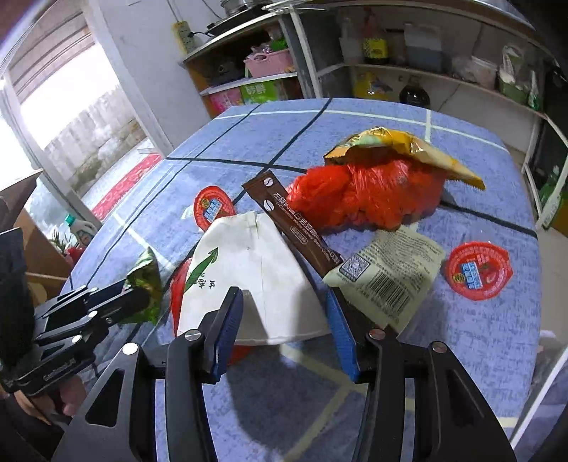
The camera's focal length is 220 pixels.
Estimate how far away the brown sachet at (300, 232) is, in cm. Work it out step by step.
Actual size ≈ 7.8 cm
Edges: (255, 177), (330, 269)
Size in pixels = √((330 − 255)² + (269 − 177)²) = 119 px
Depth = focal length × actual size ÷ size in pixels = 220 × 7.8 ÷ 119 = 14.4 cm
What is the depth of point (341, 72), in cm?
77.7
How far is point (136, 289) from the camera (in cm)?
13.3
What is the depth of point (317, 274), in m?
0.142
